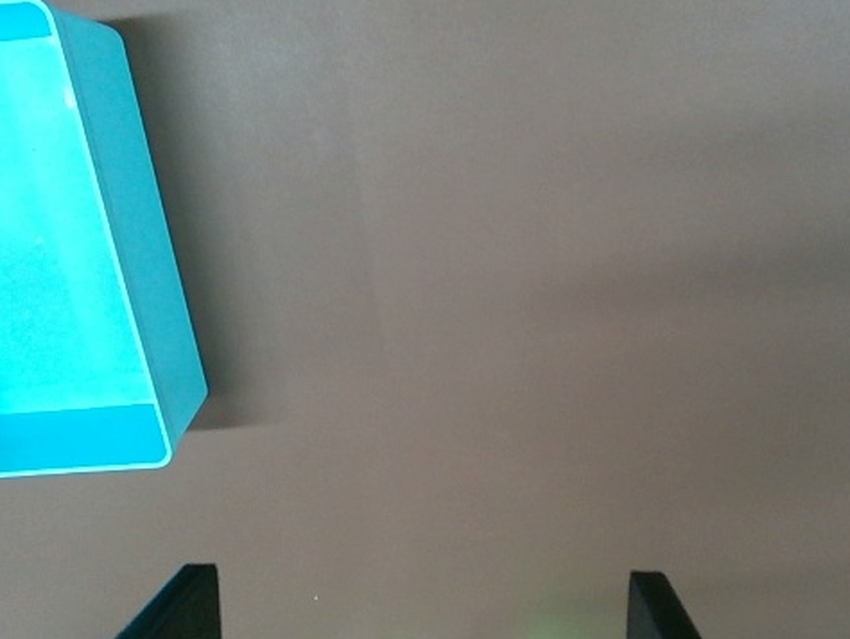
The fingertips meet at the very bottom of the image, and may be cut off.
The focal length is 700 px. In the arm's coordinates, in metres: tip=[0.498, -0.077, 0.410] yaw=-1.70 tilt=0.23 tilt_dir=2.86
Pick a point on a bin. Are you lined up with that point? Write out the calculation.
Bin: at (106, 178)
Going straight down, the gripper lands at: (472, 264)
Error right in the image ≈ -0.243 m
Error up in the image ≈ 0.078 m
Image right, in the arm's axes = (cos(yaw), sin(yaw)) = (cos(-1.70), sin(-1.70)) = (-0.129, -0.992)
Image up, in the arm's axes = (-sin(yaw), cos(yaw)) = (0.992, -0.129)
Move = error right × image right + error up × image up = -0.243 × (-0.129, -0.992) + 0.078 × (0.992, -0.129) = (0.109, 0.231) m
New position = tip + move = (0.498, -0.077) + (0.109, 0.231) = (0.607, 0.154) m
Length of the move = √(0.109² + 0.231²) = 0.255 m
Lined up (within 0.02 m)? 0.255 ≥ 0.02, so no
